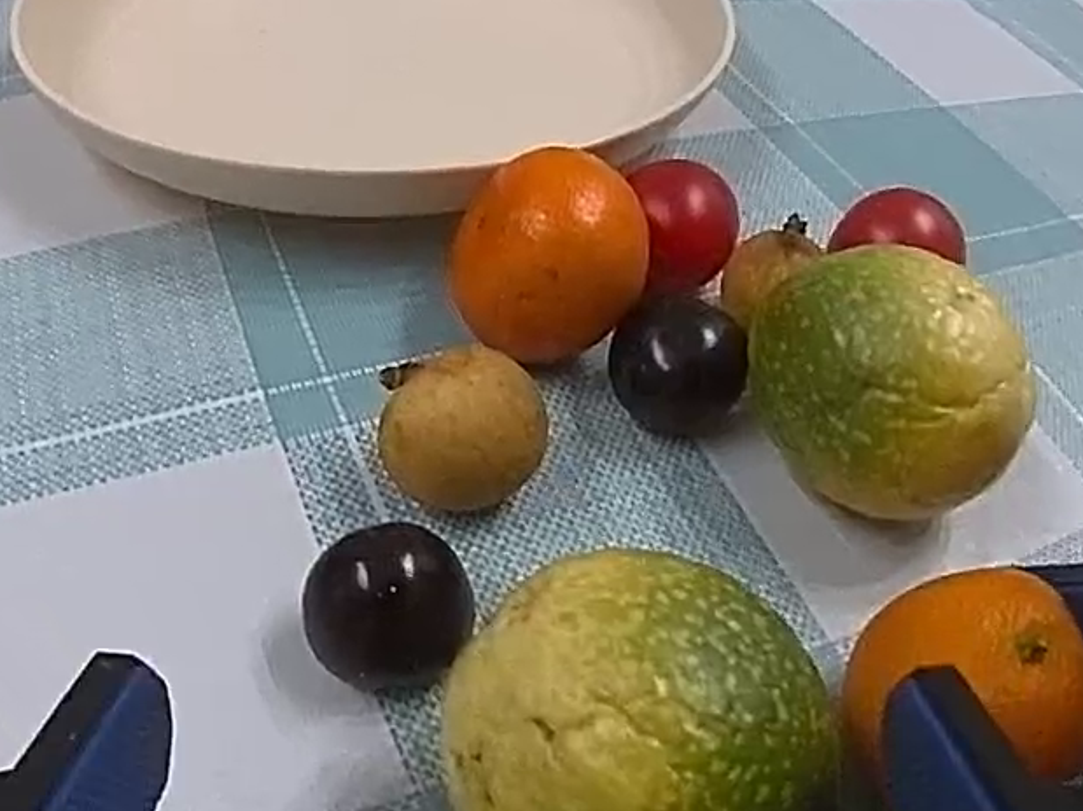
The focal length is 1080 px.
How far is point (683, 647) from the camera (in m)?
0.132
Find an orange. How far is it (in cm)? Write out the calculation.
Position in the image: (553, 235)
Opposite edges: (471, 206), (629, 307)
Span in pixels = sqrt((629 - 471)^2 + (307 - 206)^2) = 188 px
Physical span ≈ 4.1 cm
Distance from the camera = focal length * physical span / span in pixels = 1080 * 4.1 / 188 = 23.6 cm
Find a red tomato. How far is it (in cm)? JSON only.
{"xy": [894, 219], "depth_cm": 25.1}
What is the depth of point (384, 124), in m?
0.301
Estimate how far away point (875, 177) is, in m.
0.313
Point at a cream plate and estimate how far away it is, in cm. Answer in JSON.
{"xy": [291, 39], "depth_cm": 32.6}
